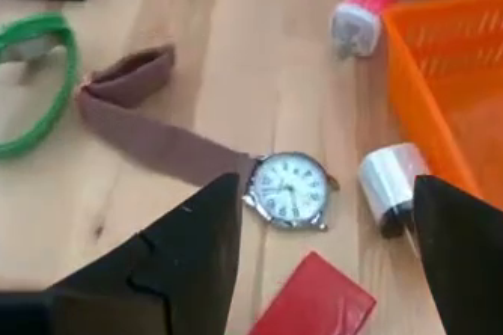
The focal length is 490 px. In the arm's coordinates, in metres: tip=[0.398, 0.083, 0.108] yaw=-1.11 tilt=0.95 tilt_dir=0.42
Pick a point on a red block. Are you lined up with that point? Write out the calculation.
Red block: at (306, 313)
Going straight down, the gripper lands at: (290, 305)
Offset right in the picture ≈ 0.006 m
Offset up in the picture ≈ -0.003 m
Picture right, in the arm's axes = (cos(yaw), sin(yaw)) = (cos(-1.11), sin(-1.11)) = (0.445, -0.896)
Picture up, in the arm's axes = (-sin(yaw), cos(yaw)) = (0.896, 0.445)
Move = offset right · picture right + offset up · picture up = 0.006 · (0.445, -0.896) + (-0.003) · (0.896, 0.445) = (0.000, -0.007) m
New position = tip + move = (0.398, 0.083) + (0.000, -0.007) = (0.398, 0.076) m
Length of the move = √(0.000² + (-0.007)²) = 0.007 m
Lined up (within 0.02 m)? 0.007 < 0.02, so yes
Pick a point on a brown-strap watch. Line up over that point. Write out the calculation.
Brown-strap watch: at (286, 187)
Going straight down, the gripper lands at: (290, 305)
Offset right in the picture ≈ -0.001 m
Offset up in the picture ≈ 0.056 m
Picture right, in the arm's axes = (cos(yaw), sin(yaw)) = (cos(-1.11), sin(-1.11)) = (0.445, -0.896)
Picture up, in the arm's axes = (-sin(yaw), cos(yaw)) = (0.896, 0.445)
Move = offset right · picture right + offset up · picture up = -0.001 · (0.445, -0.896) + 0.056 · (0.896, 0.445) = (0.050, 0.026) m
New position = tip + move = (0.398, 0.083) + (0.050, 0.026) = (0.448, 0.109) m
Length of the move = √(0.050² + 0.026²) = 0.056 m
Lined up before the move (within 0.02 m)? 0.056 ≥ 0.02, so no
